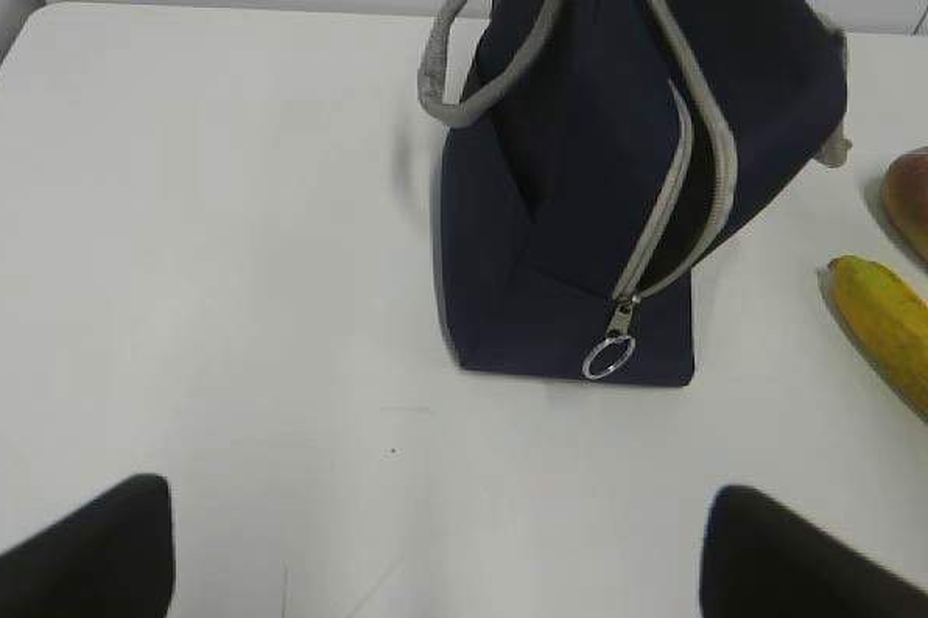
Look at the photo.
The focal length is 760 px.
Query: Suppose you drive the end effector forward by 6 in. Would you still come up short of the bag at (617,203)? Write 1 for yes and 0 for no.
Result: 1
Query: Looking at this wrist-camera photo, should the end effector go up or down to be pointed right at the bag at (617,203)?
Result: Needs to go up.
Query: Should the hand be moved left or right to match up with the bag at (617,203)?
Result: Right, I think.
